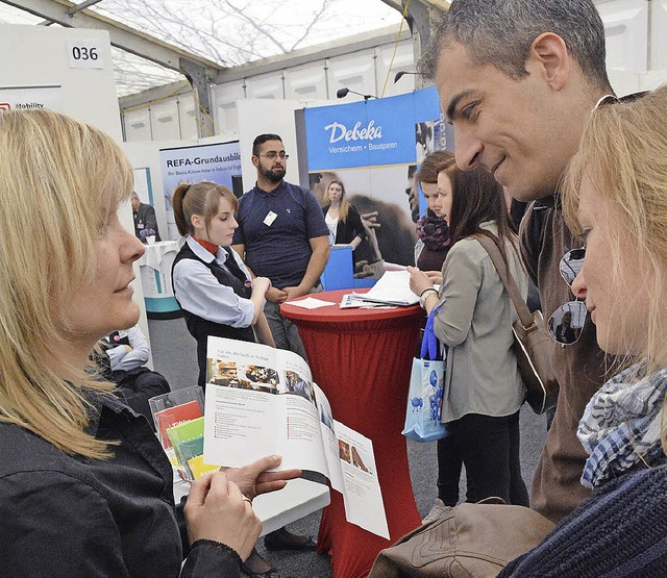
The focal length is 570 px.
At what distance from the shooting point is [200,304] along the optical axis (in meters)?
2.67

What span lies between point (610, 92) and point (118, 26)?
8777 millimetres

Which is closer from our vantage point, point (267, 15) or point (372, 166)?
point (372, 166)

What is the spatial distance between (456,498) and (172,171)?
6536 millimetres

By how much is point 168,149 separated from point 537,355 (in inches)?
269

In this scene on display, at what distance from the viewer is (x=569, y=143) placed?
1.07 meters

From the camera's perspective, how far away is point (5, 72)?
9.65 feet

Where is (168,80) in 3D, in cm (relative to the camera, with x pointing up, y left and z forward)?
(363, 287, 996)

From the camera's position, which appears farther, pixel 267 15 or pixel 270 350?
pixel 267 15

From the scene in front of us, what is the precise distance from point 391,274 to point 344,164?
2840 millimetres

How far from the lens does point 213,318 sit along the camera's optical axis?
2652 millimetres

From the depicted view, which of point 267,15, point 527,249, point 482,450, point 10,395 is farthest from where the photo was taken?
point 267,15

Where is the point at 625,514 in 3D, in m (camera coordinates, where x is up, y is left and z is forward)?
(-0.19, -0.25, 0.48)

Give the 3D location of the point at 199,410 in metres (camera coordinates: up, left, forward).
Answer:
(-0.31, 0.35, 1.48)

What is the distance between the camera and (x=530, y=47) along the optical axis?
1056 mm

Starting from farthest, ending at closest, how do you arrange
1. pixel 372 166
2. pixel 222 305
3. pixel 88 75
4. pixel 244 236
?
pixel 372 166, pixel 244 236, pixel 88 75, pixel 222 305

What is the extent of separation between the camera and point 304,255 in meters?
3.85

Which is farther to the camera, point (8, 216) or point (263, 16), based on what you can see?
point (263, 16)

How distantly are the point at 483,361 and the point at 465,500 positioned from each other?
0.93m

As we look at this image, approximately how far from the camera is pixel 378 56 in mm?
7031

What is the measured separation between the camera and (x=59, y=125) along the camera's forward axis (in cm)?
81

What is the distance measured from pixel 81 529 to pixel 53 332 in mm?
268

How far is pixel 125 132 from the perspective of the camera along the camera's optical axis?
1138 centimetres
